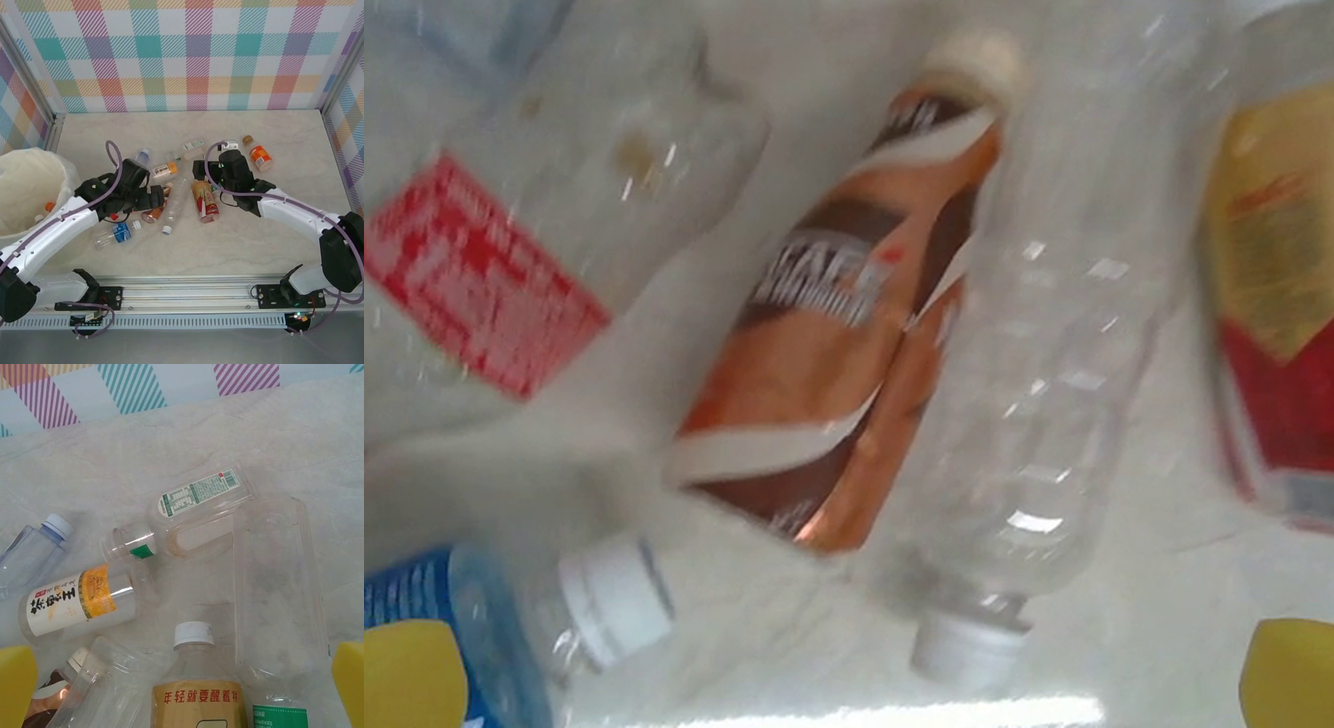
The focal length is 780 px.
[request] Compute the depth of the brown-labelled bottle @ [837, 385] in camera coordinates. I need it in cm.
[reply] The camera is separated from the brown-labelled bottle @ [837, 385] by 19.2 centimetres.
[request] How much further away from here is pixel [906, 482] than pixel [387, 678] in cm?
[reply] The additional distance from the camera to pixel [906, 482], beyond pixel [387, 678], is 17.6 centimetres.
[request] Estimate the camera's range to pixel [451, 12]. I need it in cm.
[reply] The camera sees pixel [451, 12] at a depth of 22.8 centimetres.
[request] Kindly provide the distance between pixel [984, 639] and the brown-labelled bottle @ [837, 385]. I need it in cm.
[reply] The 3D distance between pixel [984, 639] and the brown-labelled bottle @ [837, 385] comes to 8.8 centimetres.
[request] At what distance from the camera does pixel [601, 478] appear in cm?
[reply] The depth of pixel [601, 478] is 23.5 centimetres.
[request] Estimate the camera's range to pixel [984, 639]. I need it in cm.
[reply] Pixel [984, 639] has a depth from the camera of 21.9 centimetres.
